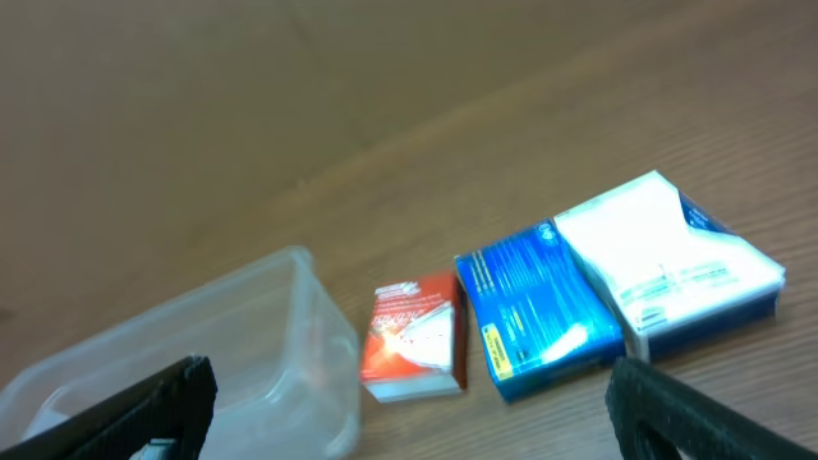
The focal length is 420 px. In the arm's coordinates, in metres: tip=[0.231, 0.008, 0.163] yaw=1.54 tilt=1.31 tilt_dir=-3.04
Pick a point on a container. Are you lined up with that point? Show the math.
Container: pixel (260, 320)
Where the gripper would land if it went straight down: below the picture
Offset right in the picture ≈ -0.214 m
Offset up in the picture ≈ 0.177 m
Picture right, in the arm's axes = (cos(yaw), sin(yaw)) = (cos(1.54), sin(1.54)) = (0.031, 1.000)
Picture up, in the arm's axes = (-sin(yaw), cos(yaw)) = (-1.000, 0.031)
Move = offset right · picture right + offset up · picture up = -0.214 · (0.031, 1.000) + 0.177 · (-1.000, 0.031) = (-0.184, -0.209) m
New position = tip + move = (0.231, 0.008) + (-0.184, -0.209) = (0.047, -0.201) m
Distance to move = √((-0.184)² + (-0.209)²) = 0.278 m
Lined up (within 0.02 m)? 0.278 ≥ 0.02, so no
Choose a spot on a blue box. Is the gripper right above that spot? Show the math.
Blue box: pixel (550, 327)
Where the gripper would land if it went straight down: below the picture
Offset right in the picture ≈ 0.027 m
Offset up in the picture ≈ 0.105 m
Picture right, in the arm's axes = (cos(yaw), sin(yaw)) = (cos(1.54), sin(1.54)) = (0.031, 1.000)
Picture up, in the arm's axes = (-sin(yaw), cos(yaw)) = (-1.000, 0.031)
Move = offset right · picture right + offset up · picture up = 0.027 · (0.031, 1.000) + 0.105 · (-1.000, 0.031) = (-0.104, 0.030) m
New position = tip + move = (0.231, 0.008) + (-0.104, 0.030) = (0.127, 0.038) m
Distance to move = √((-0.104)² + 0.030²) = 0.108 m
Lined up (within 0.02 m)? 0.108 ≥ 0.02, so no
